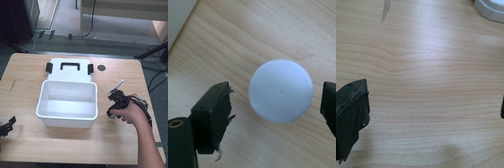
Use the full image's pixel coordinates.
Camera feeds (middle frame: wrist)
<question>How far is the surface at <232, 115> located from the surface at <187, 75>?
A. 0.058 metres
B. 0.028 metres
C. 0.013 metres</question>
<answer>A</answer>
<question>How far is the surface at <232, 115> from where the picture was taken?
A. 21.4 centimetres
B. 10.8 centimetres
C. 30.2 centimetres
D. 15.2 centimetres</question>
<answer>D</answer>
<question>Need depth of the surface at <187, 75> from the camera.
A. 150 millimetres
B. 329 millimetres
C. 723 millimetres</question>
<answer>A</answer>
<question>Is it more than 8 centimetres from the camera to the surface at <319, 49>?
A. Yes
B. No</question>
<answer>A</answer>
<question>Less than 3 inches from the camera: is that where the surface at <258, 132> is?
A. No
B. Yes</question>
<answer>A</answer>
